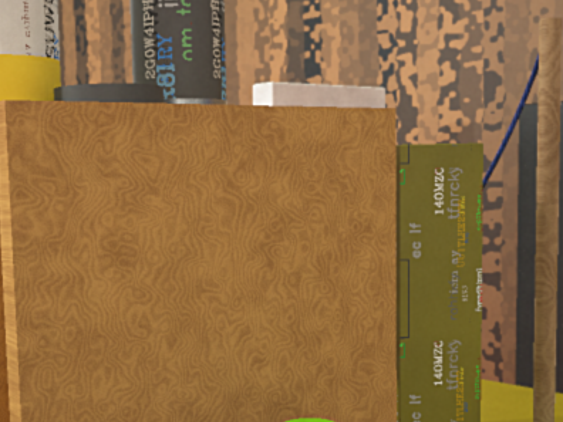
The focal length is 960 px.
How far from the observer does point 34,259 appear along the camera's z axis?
47.6cm

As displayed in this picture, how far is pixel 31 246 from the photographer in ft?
1.56

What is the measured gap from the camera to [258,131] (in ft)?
1.83

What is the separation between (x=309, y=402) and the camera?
585mm

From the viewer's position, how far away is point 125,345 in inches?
20.00

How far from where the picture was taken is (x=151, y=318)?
20.37 inches

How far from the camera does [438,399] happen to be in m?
0.65

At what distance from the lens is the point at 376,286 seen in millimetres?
616
